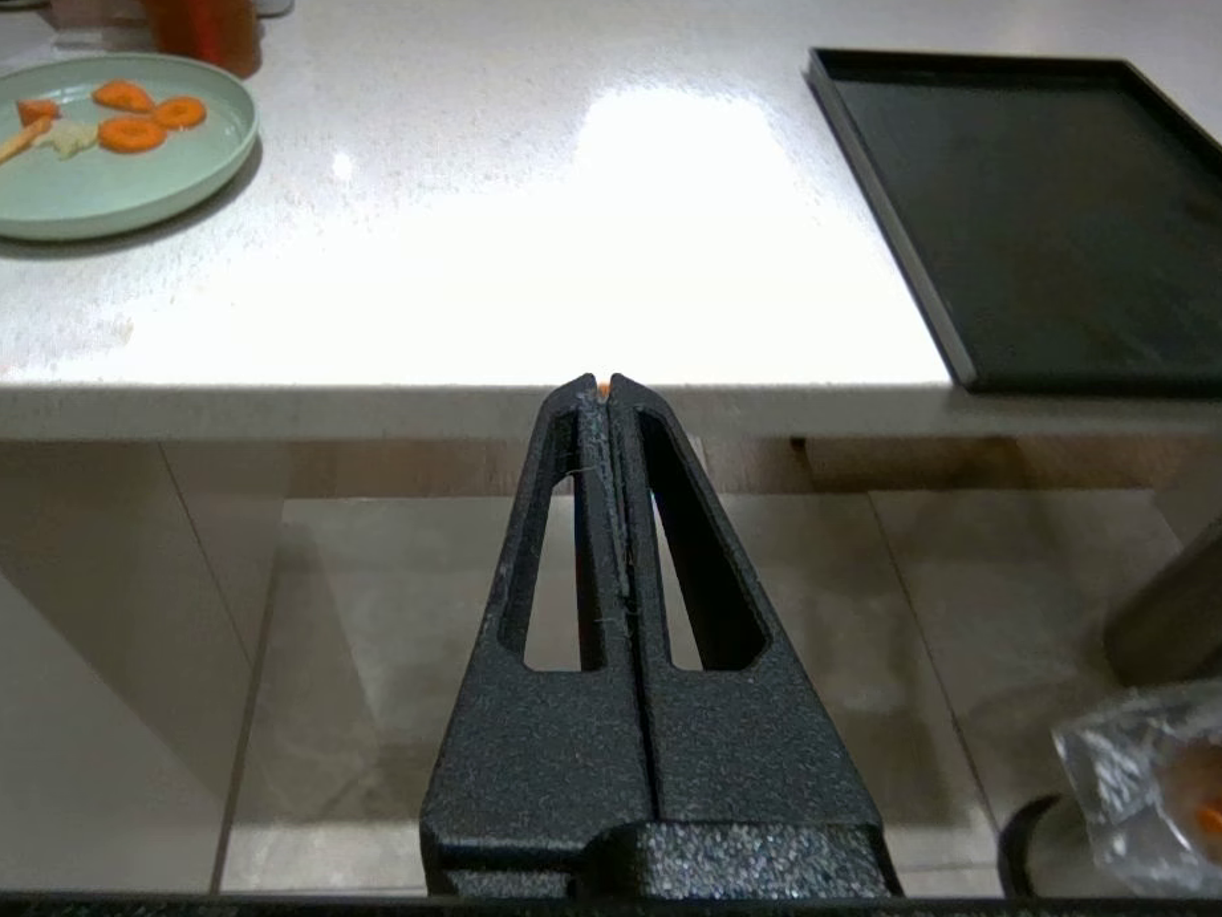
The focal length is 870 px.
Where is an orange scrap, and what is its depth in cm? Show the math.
Pixel: (130, 136)
Endpoints: (98, 134), (166, 134)
Span in pixels = 166 - 98 = 68 px
Actual span ≈ 3.9 cm
Distance from the camera = focal length · actual span / span in pixels = 870 · 3.9 / 68 = 49.9 cm
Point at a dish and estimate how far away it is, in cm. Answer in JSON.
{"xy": [94, 195], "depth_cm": 49.3}
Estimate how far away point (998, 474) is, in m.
1.55
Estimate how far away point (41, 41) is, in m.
0.64
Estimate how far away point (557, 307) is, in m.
0.45
